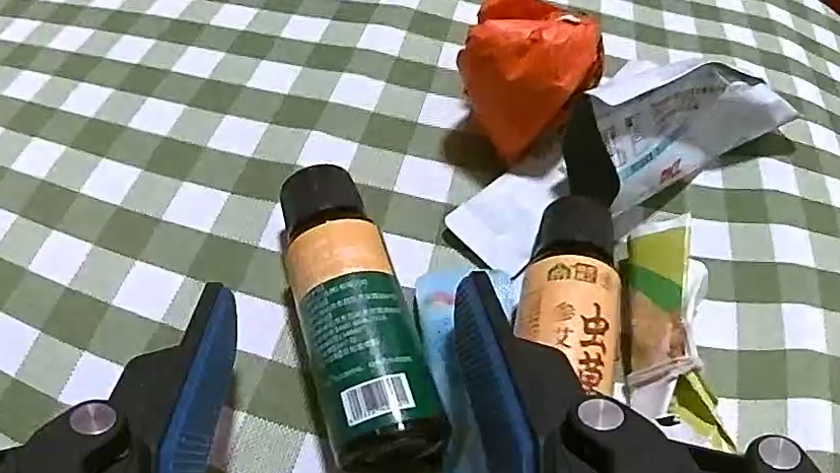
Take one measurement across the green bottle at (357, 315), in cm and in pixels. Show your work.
Actual span ~ 2.3 cm
Edge pixels: (298, 333), (407, 301)
Apparent span = sqrt((407 - 298)**2 + (333 - 301)**2) = 114 px
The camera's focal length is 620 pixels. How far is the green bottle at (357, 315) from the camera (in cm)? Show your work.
Depth = focal length * actual span / apparent span = 620 * 2.3 / 114 = 12.5 cm
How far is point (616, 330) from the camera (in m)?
0.120
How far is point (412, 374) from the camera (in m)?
0.112
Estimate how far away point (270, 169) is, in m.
0.178
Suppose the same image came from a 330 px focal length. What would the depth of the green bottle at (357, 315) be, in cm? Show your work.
Depth = focal length * actual span / apparent span = 330 * 2.3 / 114 = 6.7 cm
